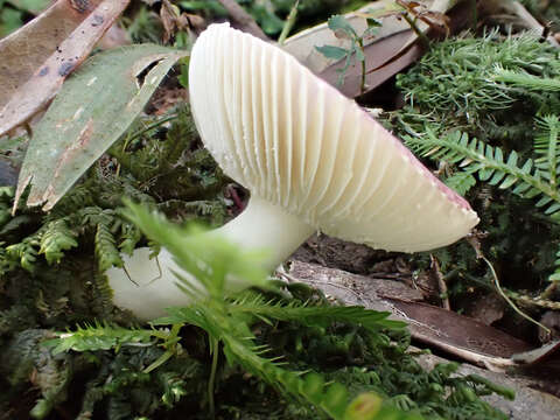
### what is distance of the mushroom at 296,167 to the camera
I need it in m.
0.117 meters

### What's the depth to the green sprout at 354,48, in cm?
19.0 centimeters

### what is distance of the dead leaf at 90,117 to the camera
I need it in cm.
13.4 centimeters

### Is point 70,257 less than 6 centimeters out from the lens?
no

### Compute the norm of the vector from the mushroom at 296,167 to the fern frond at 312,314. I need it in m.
0.023 meters

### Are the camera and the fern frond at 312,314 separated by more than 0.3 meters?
no

